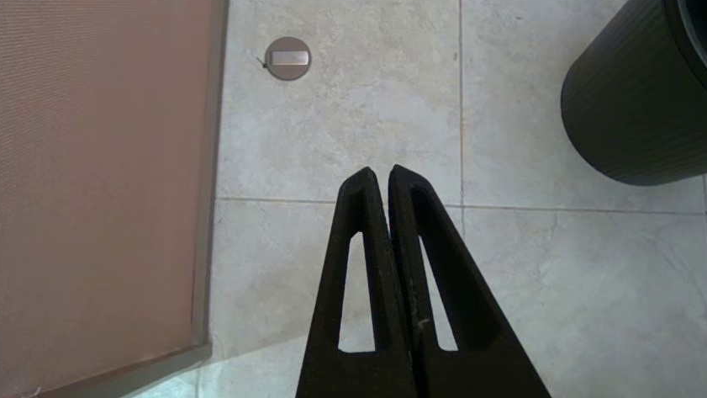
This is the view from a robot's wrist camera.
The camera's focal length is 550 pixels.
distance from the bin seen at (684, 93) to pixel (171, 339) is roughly 509 millimeters
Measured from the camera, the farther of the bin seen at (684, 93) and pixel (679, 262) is pixel (679, 262).
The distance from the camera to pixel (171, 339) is 520 millimeters.
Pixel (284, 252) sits 668 millimeters from the camera.
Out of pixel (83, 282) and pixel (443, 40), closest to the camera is pixel (83, 282).
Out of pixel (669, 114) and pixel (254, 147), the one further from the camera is pixel (254, 147).
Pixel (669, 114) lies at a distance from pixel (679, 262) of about 282 millimeters.
